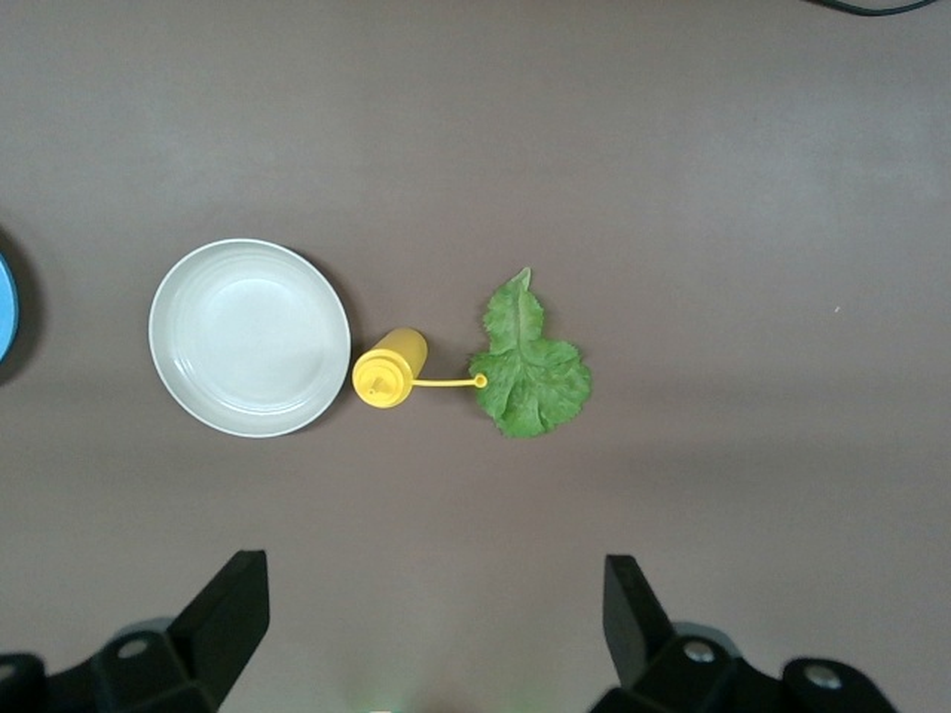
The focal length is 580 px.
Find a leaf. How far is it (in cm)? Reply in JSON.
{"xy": [537, 389], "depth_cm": 58.7}
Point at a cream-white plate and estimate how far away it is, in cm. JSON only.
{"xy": [248, 330], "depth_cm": 58.1}
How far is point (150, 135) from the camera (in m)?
0.548
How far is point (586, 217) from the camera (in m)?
0.563
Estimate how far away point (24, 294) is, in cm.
57.8
